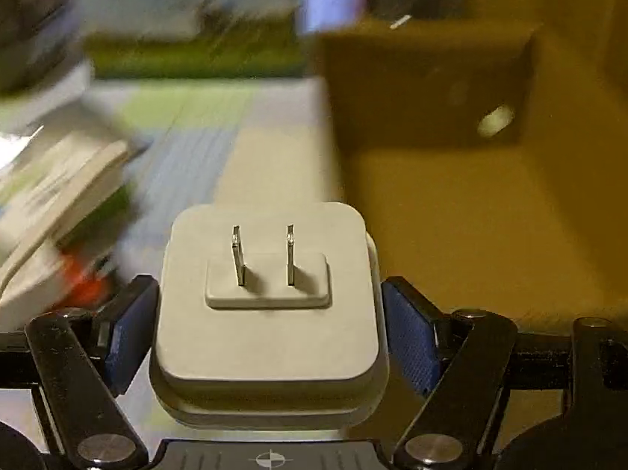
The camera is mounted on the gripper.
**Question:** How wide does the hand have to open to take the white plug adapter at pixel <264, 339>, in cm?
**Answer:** 4.9 centimetres.

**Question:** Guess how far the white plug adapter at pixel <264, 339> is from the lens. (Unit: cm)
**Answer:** 11.4 centimetres.

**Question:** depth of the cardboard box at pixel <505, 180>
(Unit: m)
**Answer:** 0.483 metres.

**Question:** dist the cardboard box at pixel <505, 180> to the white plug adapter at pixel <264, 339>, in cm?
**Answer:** 43.0 centimetres.

